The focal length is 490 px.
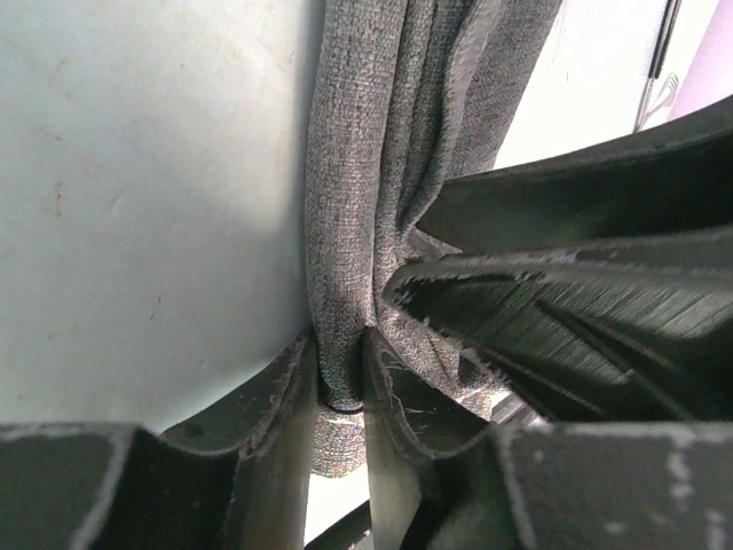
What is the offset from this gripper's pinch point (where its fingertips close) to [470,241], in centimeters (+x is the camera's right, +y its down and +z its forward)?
(4.2, -2.9, 0.2)

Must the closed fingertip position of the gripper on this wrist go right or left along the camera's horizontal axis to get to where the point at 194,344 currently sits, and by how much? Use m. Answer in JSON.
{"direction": "left", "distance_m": 0.029}

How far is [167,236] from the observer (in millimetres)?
94

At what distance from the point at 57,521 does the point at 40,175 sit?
60 mm

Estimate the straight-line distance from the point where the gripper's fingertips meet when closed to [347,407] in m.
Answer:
0.02

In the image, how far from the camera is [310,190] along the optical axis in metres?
0.12

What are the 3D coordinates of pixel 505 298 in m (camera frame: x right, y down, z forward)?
(0.030, 0.005, 0.109)

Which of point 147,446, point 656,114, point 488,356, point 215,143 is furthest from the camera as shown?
point 656,114

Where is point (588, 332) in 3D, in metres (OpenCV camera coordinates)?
(0.047, 0.012, 0.108)

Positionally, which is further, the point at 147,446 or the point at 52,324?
the point at 52,324

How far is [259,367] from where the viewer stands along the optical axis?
0.14 meters

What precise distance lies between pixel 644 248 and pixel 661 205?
44 millimetres

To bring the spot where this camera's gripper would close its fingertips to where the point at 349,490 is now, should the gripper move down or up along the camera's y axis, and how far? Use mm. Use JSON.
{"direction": "down", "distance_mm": 83}

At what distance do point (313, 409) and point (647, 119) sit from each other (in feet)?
1.76

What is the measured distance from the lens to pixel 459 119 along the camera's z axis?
0.14 m

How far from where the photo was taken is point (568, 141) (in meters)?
0.32

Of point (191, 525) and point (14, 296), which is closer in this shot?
point (191, 525)

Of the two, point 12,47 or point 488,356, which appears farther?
point 488,356

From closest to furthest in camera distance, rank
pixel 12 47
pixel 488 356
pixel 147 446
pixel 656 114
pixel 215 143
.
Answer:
pixel 147 446, pixel 12 47, pixel 215 143, pixel 488 356, pixel 656 114

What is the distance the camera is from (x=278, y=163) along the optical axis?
0.366 feet

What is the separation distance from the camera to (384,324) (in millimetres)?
151

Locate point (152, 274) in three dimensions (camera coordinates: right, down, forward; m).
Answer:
(-0.042, 0.000, 0.094)

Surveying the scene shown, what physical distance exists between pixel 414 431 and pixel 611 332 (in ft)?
0.19

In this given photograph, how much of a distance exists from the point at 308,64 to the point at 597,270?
0.07 m

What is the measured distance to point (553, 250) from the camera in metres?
0.10

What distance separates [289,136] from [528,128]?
170 millimetres

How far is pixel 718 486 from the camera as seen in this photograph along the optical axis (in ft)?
0.11
